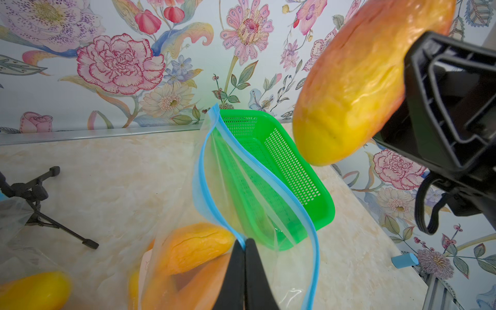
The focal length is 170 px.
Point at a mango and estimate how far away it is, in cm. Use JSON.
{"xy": [352, 95], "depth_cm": 9.4}
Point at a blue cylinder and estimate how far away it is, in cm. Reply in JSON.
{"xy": [407, 260], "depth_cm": 52.3}
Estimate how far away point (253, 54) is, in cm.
51.0
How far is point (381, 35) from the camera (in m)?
0.09
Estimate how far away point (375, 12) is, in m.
0.09
